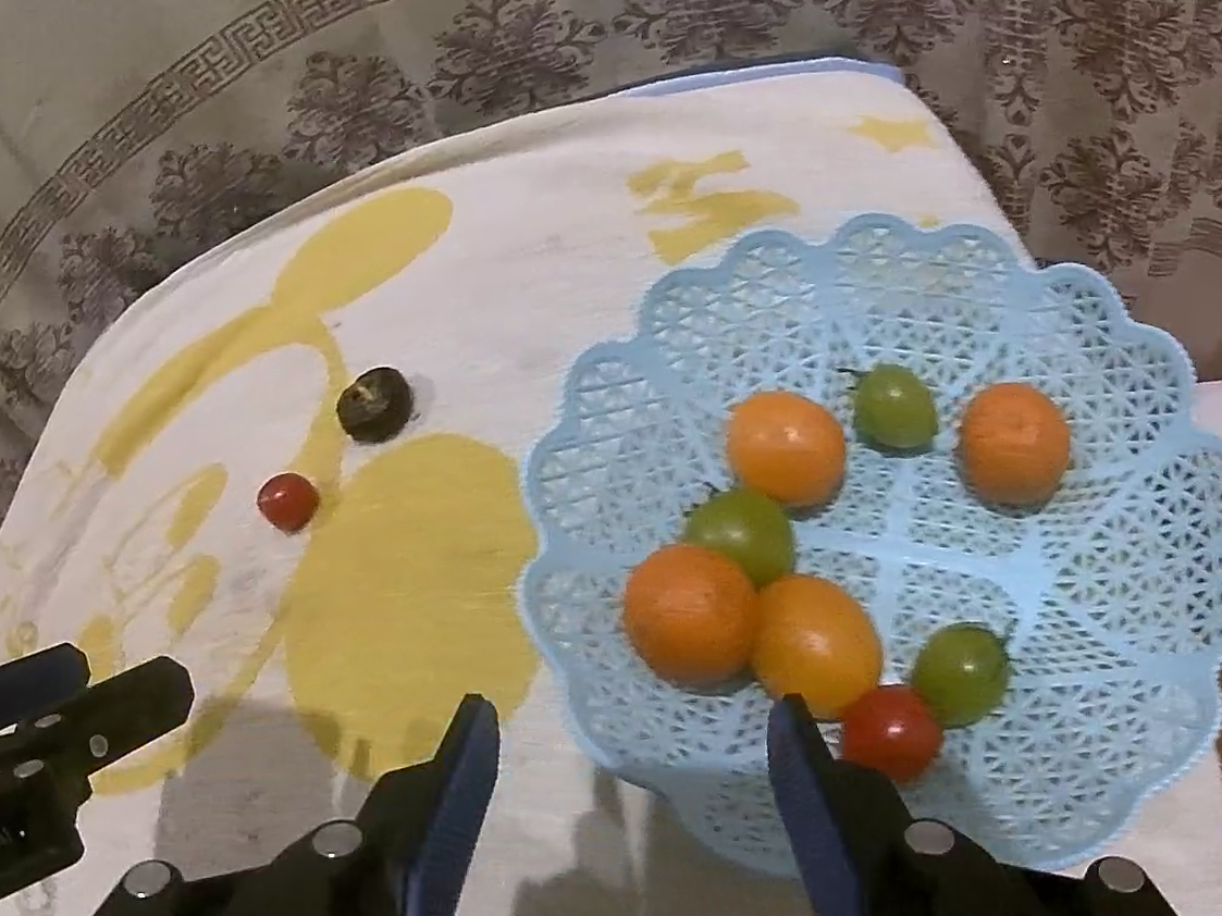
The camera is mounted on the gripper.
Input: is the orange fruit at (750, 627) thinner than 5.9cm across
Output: yep
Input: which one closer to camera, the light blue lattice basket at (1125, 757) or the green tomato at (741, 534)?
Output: the light blue lattice basket
